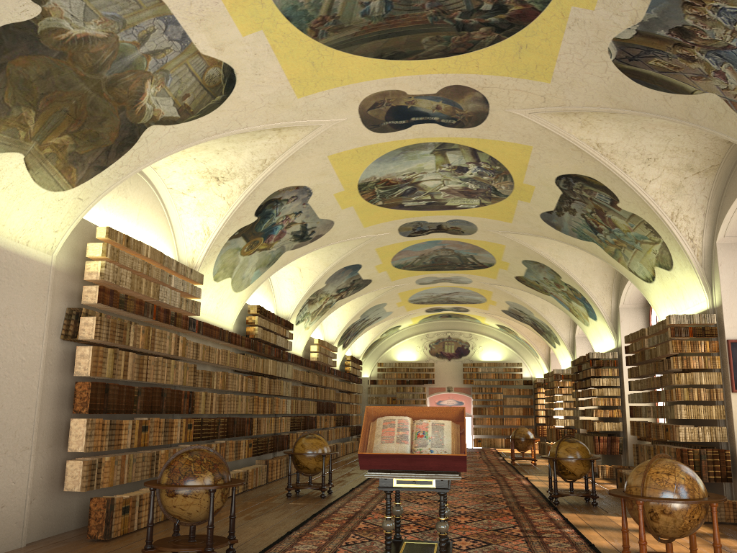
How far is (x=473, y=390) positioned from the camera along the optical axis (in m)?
37.0

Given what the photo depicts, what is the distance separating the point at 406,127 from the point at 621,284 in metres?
10.5

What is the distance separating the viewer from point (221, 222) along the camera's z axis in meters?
13.8

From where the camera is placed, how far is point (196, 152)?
12311 mm

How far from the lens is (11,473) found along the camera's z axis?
28.6 ft

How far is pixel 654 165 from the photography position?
39.7 ft

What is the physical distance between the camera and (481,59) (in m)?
10.2

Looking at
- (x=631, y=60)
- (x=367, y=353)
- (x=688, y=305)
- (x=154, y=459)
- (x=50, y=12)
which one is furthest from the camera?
(x=367, y=353)

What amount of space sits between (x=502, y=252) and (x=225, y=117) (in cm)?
1279

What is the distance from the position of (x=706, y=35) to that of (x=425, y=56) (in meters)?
4.05

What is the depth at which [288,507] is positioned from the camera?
12.8 meters

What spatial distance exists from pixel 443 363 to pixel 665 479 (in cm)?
3115

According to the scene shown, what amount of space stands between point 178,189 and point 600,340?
50.6 feet

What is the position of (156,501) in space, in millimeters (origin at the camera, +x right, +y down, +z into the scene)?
(-3572, 3575, 10755)

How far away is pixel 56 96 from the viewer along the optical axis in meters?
8.19

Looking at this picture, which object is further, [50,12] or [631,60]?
[631,60]

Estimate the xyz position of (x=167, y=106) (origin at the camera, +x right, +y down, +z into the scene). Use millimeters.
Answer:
(-3062, -2774, 9713)

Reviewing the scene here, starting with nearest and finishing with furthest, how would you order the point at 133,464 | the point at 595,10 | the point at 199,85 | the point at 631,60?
the point at 595,10 → the point at 631,60 → the point at 199,85 → the point at 133,464

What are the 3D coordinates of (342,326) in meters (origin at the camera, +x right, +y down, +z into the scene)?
(-1.17, 1.71, 29.22)

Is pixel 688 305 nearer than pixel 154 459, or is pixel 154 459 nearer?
pixel 154 459

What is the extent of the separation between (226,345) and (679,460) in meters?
10.9

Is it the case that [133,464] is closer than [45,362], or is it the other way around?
[45,362]

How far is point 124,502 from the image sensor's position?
9.72 m
